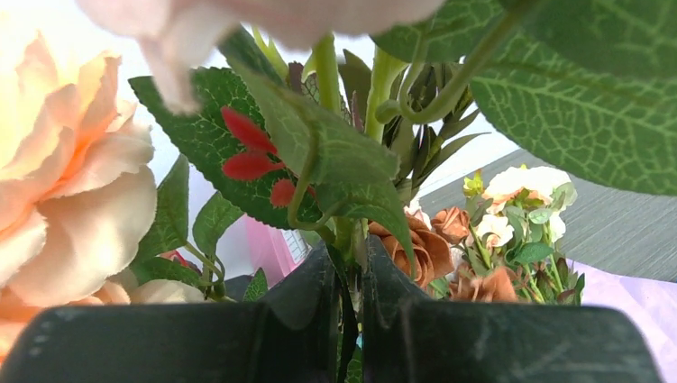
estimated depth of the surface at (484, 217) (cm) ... 45.1
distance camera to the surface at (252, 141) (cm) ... 10.3
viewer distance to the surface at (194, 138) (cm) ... 10.5
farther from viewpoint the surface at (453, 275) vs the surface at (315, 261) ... surface at (453, 275)
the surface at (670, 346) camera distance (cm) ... 38.7
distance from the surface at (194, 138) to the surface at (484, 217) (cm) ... 40.8
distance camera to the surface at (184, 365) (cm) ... 3.1
